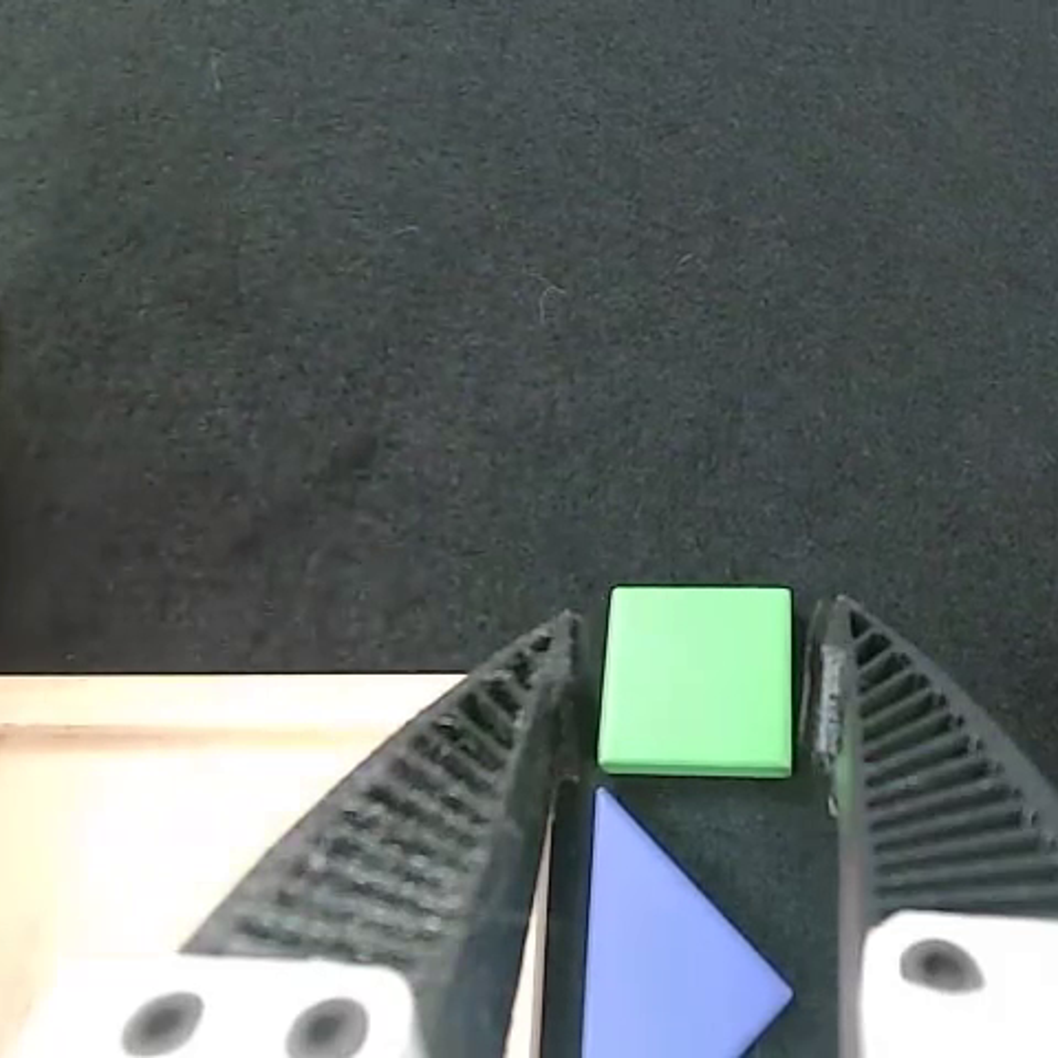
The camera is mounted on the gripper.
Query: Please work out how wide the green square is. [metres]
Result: 0.035 m
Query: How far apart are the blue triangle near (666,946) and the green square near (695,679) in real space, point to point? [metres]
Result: 0.046 m
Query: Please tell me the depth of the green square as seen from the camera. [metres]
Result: 0.186 m
